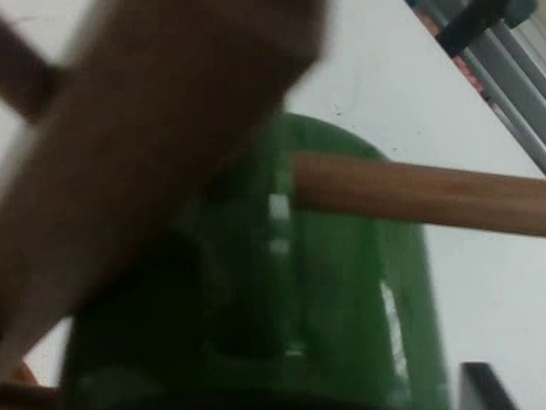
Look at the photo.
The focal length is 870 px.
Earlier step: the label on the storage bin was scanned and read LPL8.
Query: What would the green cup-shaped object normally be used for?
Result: Holding drinks
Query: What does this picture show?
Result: A shiny green mug-like object is seen close up with brown wooden rods around it, above a white surface.
Query: Where along the depth axis is the point at (121,163), counting from the camera? Answer in centimetres. Use a full sentence.
Result: The point at (121,163) is at a depth of 12.1 cm.
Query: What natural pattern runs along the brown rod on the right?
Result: Wood grain
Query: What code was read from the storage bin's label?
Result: The storage bin's label read LPL8.
